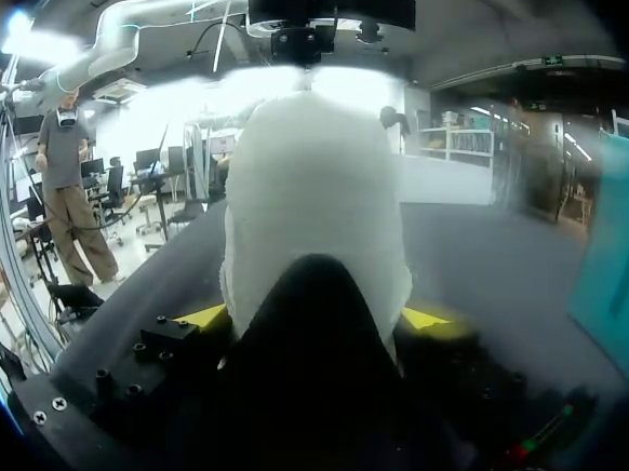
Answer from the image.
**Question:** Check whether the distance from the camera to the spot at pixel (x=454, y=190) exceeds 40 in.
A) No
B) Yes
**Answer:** A

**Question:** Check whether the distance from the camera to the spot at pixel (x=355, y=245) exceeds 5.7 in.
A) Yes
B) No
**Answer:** B

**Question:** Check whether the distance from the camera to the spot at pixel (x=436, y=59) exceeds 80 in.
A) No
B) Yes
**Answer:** B

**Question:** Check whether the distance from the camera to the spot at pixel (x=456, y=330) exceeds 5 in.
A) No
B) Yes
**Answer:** A

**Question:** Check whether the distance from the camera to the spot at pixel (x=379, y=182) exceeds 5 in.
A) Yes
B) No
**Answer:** B

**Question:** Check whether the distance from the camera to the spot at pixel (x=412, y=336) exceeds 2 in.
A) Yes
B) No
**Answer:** A

